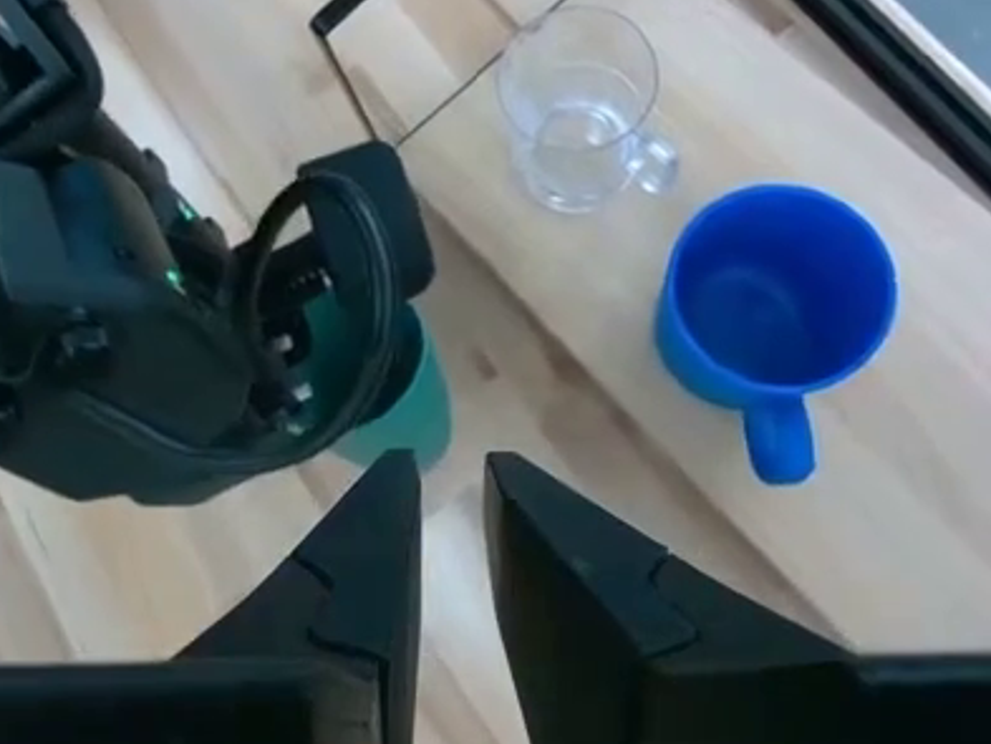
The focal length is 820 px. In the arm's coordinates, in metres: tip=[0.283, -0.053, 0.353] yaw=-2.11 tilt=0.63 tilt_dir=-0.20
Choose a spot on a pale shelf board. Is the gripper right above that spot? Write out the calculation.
Pale shelf board: pixel (964, 500)
Going straight down, the gripper lands at: (563, 528)
Gap right in the picture: about 0.184 m
Gap up in the picture: about 0.012 m
Picture right, in the arm's axes = (cos(yaw), sin(yaw)) = (cos(-2.11), sin(-2.11)) = (-0.513, -0.858)
Picture up, in the arm's axes = (-sin(yaw), cos(yaw)) = (0.858, -0.513)
Move = gap right * picture right + gap up * picture up = 0.184 * (-0.513, -0.858) + 0.012 * (0.858, -0.513) = (-0.084, -0.164) m
Target = tip + move = (0.283, -0.053) + (-0.084, -0.164) = (0.199, -0.217) m
Distance to move = sqrt((-0.084)^2 + (-0.164)^2) = 0.184 m
Lined up (within 0.02 m)? 0.184 >= 0.02, so no
